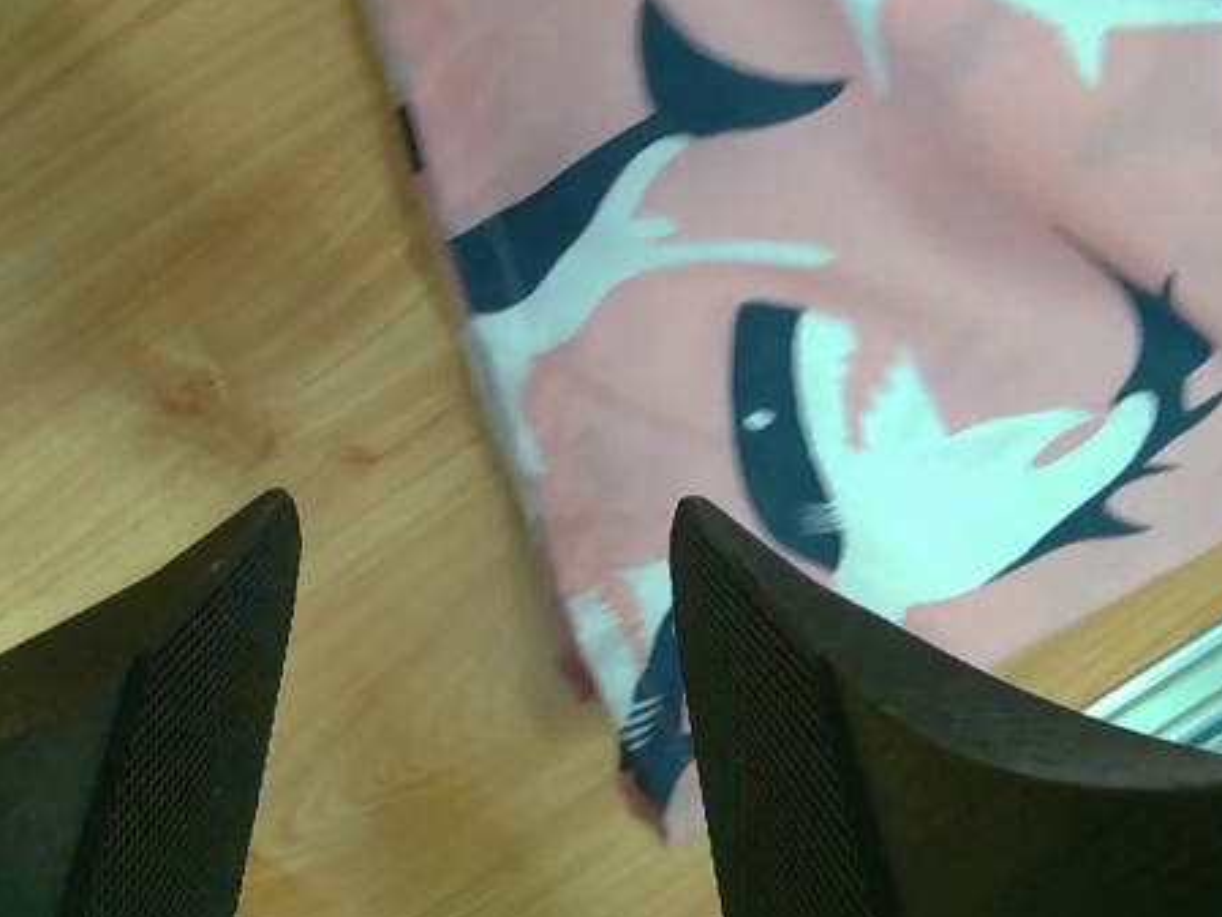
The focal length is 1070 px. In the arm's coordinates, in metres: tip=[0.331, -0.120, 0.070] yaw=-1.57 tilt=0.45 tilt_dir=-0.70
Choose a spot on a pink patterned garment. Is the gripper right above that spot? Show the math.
Pink patterned garment: pixel (866, 69)
Going straight down, the gripper lands at: (387, 325)
Gap right in the image: about 0.097 m
Gap up in the image: about 0.041 m
Image right, in the arm's axes = (cos(yaw), sin(yaw)) = (cos(-1.57), sin(-1.57)) = (0.001, -1.000)
Image up, in the arm's axes = (-sin(yaw), cos(yaw)) = (1.000, 0.001)
Move = gap right * image right + gap up * image up = 0.097 * (0.001, -1.000) + 0.041 * (1.000, 0.001) = (0.041, -0.097) m
Target = tip + move = (0.331, -0.120) + (0.041, -0.097) = (0.372, -0.217) m
Length of the move = sqrt(0.041^2 + (-0.097)^2) = 0.105 m
Lined up (within 0.02 m)? 0.105 >= 0.02, so no
